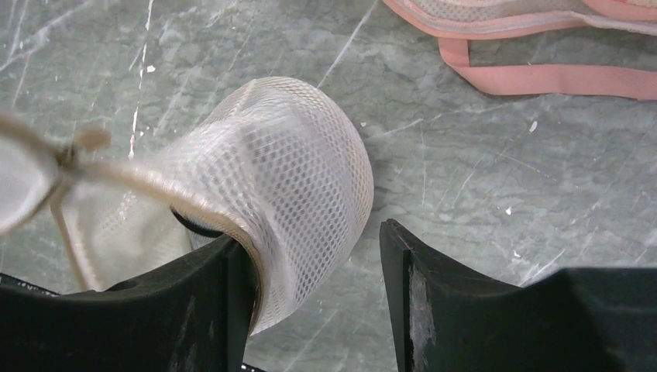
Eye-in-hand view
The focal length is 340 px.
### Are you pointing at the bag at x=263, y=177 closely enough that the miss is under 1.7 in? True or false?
True

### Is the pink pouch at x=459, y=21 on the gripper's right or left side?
Right

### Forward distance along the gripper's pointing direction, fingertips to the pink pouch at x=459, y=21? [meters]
Approximately 0.149 m

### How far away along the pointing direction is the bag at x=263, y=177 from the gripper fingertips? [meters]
Approximately 0.015 m

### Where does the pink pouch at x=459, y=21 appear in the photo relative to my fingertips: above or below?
Above

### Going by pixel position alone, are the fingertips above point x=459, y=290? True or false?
True

